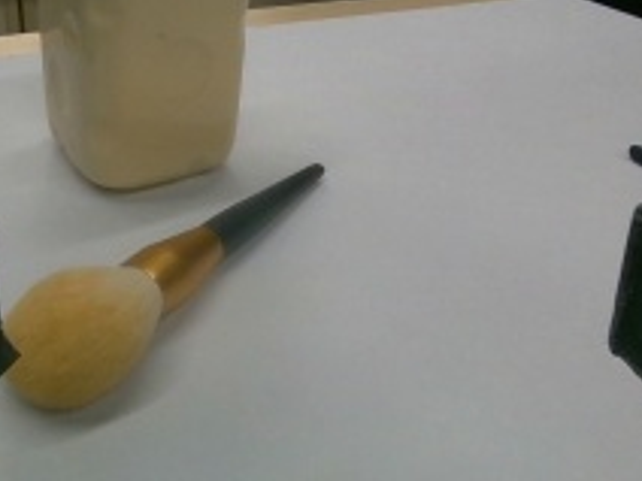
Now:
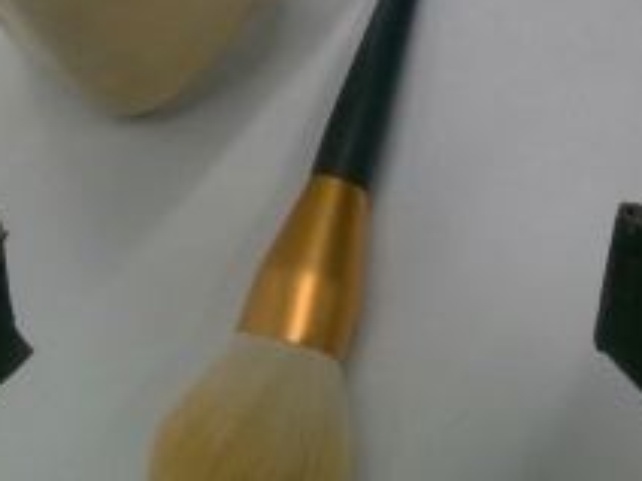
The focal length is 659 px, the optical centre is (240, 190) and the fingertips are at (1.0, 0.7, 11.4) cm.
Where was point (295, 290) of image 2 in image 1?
[158, 255]
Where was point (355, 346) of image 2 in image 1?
[180, 328]
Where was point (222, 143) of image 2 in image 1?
[151, 219]
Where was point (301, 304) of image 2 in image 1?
[158, 260]
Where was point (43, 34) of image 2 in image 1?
[82, 101]
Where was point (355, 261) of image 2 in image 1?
[202, 266]
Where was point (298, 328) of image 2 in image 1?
[149, 267]
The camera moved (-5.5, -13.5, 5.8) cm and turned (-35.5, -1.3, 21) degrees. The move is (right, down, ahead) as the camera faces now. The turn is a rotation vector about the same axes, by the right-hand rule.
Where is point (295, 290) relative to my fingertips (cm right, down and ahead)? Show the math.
Same point in image 1: (158, 255)
Lens distortion: small
Without the rotation = (158, 255) rotated by (35.5, 1.3, -21) degrees = (113, -149)
Shift in y = -149 - 290 = -439 px
Pixels from centre = -149 - 190 = -339 px
Depth = (focal length * move down - pixels from centre * move ahead) / shift = (659 * (-13.5) - (-339) * 5.8) / (-439) = (-8896.5 - (-1966.2)) / (-439) = -6930.3 / (-439) = 15.8 cm
Right of the camera = (x - centre x) * depth / focal length = (295 - 240) * 15.8 / 659 = 1.3 cm
Down from the camera = (y - centre y) * depth / focal length = (290 - 190) * 15.8 / 659 = 2.4 cm
Offset = (right, down, depth) - fingertips = (1.3, 2.4, 15.8) - (1.0, 0.7, 11.4) = (0.3, 1.7, 4.4) cm
Between the fingers? no
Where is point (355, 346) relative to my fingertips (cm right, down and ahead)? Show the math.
Same point in image 1: (180, 328)
Lens distortion: small
Without the rotation = (180, 328) rotated by (35.5, 1.3, -21) degrees = (169, -78)
Shift in y = -78 - 346 = -424 px
Pixels from centre = -78 - 190 = -268 px
Depth = (focal length * move down - pixels from centre * move ahead) / shift = (659 * (-13.5) - (-268) * 5.8) / (-424) = (-8896.5 - (-1554.4)) / (-424) = -7342.1 / (-424) = 17.3 cm
Right of the camera = (x - centre x) * depth / focal length = (355 - 240) * 17.3 / 659 = 3.0 cm
Down from the camera = (y - centre y) * depth / focal length = (346 - 190) * 17.3 / 659 = 4.1 cm
Offset = (right, down, depth) - fingertips = (3.0, 4.1, 17.3) - (1.0, 0.7, 11.4) = (2.0, 3.4, 5.9) cm
Between the fingers? no
